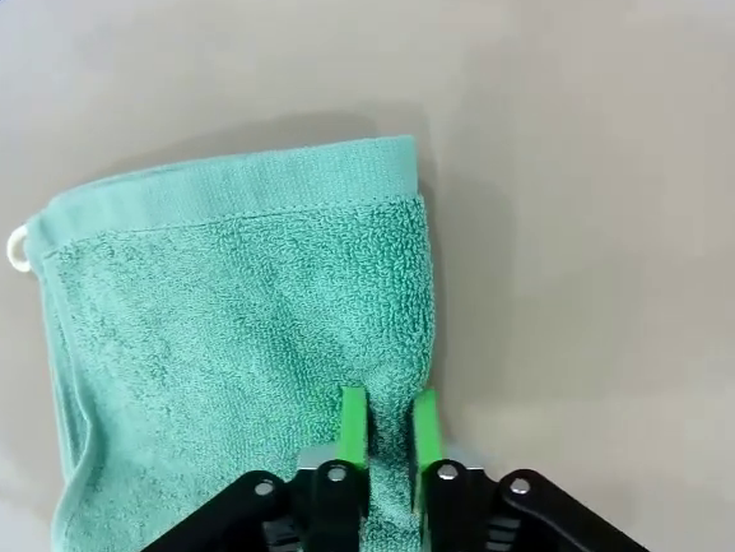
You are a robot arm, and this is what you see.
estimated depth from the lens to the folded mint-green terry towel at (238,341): 15cm
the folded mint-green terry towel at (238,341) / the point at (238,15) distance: 12cm
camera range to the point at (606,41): 13cm
